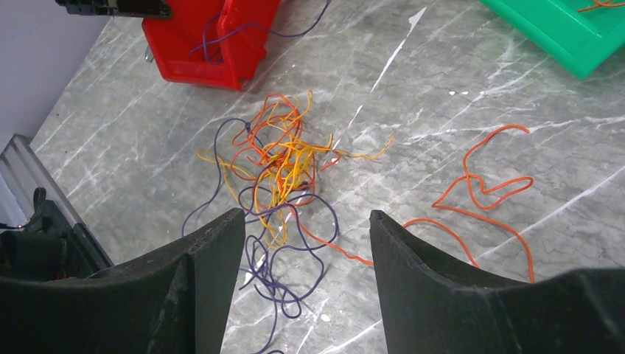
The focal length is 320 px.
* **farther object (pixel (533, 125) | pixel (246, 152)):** pixel (246, 152)
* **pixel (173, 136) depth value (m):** 0.41
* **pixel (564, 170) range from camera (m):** 0.24
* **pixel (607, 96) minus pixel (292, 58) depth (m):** -0.13
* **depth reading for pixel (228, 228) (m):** 0.12
